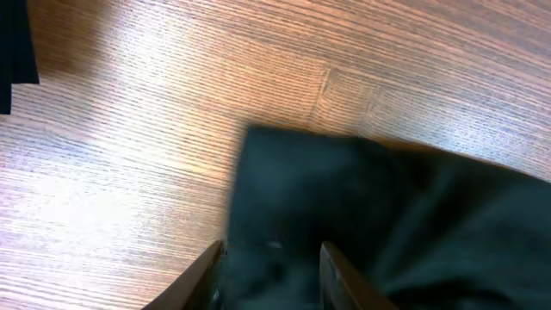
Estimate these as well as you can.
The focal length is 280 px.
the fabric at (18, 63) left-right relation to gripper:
left
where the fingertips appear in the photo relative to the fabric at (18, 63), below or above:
below
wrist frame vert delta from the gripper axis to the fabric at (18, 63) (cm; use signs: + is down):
-5
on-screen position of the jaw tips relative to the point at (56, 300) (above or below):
above
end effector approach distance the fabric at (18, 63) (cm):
8
